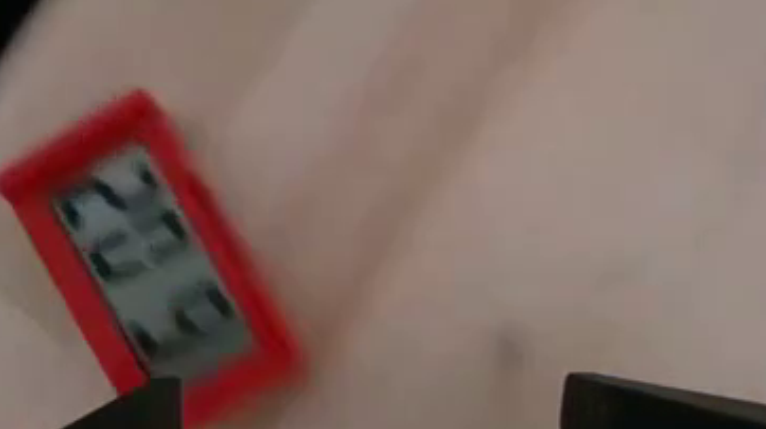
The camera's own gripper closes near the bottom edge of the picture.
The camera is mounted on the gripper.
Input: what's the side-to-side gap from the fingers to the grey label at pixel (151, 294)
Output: 4.2 cm to the left, more or less.
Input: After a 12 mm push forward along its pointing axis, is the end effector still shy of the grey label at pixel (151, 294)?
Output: yep
